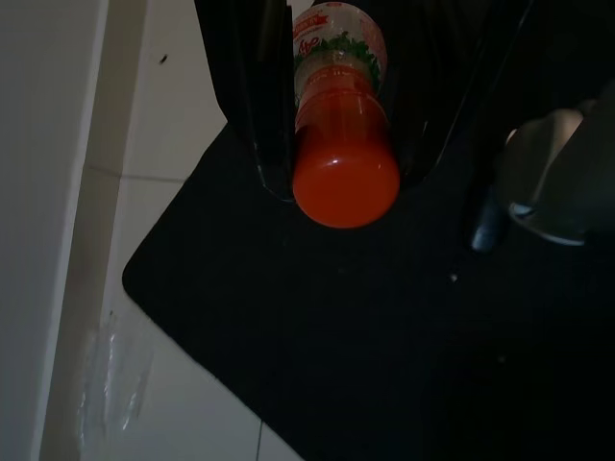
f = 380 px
<question>Say how far the spot at (404, 247) is from the spot at (349, 171). Answer in cm. Just the number.</question>
<answer>56.8</answer>
<question>Can you tell me which is farther away, the orange drink bottle at (345, 144) or the spot at (435, 291)?</question>
<answer>spot at (435, 291)</answer>
<question>Find the depth of the spot at (45, 227). Answer in cm. Just the number.</question>
<answer>65.9</answer>
